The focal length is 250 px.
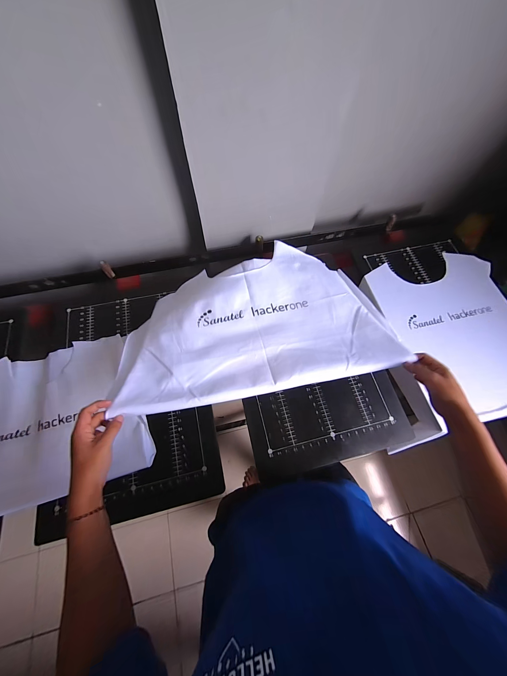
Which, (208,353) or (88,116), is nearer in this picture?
(208,353)

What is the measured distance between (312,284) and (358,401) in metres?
0.332

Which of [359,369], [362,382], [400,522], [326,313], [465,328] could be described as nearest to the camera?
[359,369]

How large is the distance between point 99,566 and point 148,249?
34.79 inches

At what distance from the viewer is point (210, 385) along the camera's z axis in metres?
0.493

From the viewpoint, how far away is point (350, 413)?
2.078 ft

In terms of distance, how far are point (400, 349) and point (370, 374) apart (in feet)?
0.533

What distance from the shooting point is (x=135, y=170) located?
0.752m

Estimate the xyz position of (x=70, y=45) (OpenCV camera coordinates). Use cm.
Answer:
(-40.1, -64.2, 53.8)

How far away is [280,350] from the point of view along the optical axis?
21.72 inches

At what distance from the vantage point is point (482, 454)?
39.3 centimetres

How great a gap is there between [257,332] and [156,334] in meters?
0.240

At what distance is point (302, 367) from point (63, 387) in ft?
1.985

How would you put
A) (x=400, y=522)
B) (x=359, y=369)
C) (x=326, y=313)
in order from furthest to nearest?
1. (x=400, y=522)
2. (x=326, y=313)
3. (x=359, y=369)

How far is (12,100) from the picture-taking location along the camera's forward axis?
1.862 ft

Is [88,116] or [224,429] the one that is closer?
[88,116]

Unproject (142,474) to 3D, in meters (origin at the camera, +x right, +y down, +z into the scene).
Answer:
(-0.251, 0.309, 0.556)

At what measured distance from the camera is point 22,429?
60.9 cm

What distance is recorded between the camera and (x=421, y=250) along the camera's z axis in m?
0.891

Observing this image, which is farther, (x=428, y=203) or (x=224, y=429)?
(x=224, y=429)

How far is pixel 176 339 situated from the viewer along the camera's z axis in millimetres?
566

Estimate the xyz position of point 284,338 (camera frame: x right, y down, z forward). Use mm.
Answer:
(72, 2, 573)

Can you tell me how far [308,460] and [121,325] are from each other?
0.630 meters
